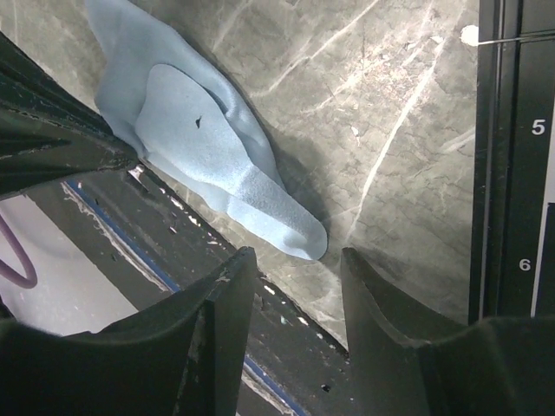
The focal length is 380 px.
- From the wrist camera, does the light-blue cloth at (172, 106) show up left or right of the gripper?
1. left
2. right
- 1.
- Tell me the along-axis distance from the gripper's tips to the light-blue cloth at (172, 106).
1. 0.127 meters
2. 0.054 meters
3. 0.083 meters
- 2.
